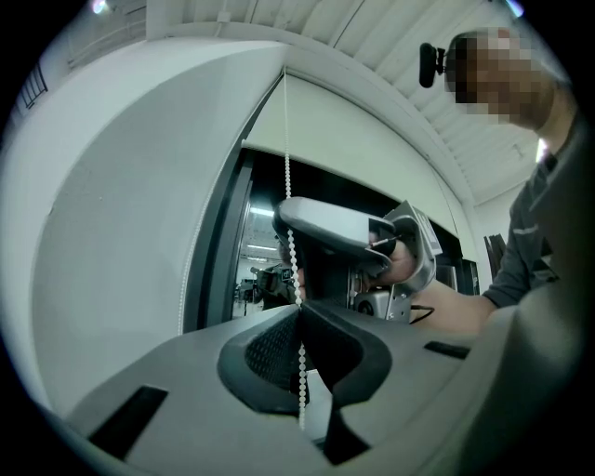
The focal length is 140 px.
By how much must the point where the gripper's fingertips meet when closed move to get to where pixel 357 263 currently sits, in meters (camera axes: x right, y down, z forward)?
(0.050, -0.026, 0.019)

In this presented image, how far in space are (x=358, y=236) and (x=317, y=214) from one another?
37 millimetres

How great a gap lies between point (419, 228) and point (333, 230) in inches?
3.63

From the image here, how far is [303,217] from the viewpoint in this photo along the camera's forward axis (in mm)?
105

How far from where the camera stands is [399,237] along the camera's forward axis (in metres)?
0.12

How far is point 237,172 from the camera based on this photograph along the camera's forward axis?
0.35 m

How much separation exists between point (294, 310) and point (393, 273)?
9.7cm

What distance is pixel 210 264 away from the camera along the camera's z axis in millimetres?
258

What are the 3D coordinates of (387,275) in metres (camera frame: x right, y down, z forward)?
(0.086, 0.039, 0.120)

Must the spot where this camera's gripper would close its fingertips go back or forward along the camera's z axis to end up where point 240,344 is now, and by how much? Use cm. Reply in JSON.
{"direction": "back", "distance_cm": 6.1}

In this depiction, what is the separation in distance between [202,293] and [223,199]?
20.5 centimetres

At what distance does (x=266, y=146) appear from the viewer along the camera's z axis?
328 mm

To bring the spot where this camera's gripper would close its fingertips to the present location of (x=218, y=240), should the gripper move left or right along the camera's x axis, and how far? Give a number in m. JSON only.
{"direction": "left", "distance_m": 0.183}

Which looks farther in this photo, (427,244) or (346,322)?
(427,244)

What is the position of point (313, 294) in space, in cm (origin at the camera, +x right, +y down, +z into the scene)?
(1.6, 6.1, 13.9)

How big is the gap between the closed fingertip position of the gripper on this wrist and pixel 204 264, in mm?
223

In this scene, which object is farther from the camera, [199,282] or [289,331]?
[199,282]

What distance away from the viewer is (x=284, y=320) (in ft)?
0.26

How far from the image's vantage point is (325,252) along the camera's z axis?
0.453 feet

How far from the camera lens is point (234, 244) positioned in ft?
0.97

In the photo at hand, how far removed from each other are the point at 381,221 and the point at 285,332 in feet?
0.38

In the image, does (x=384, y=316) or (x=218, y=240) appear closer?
(x=384, y=316)

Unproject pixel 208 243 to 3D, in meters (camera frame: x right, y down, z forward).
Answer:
(-0.176, 0.014, 0.249)

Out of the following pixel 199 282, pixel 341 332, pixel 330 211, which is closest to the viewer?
pixel 341 332

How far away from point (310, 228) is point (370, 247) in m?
0.05

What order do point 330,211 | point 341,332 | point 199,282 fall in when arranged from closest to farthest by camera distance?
point 341,332 < point 330,211 < point 199,282

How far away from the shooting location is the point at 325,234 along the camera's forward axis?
0.10 m
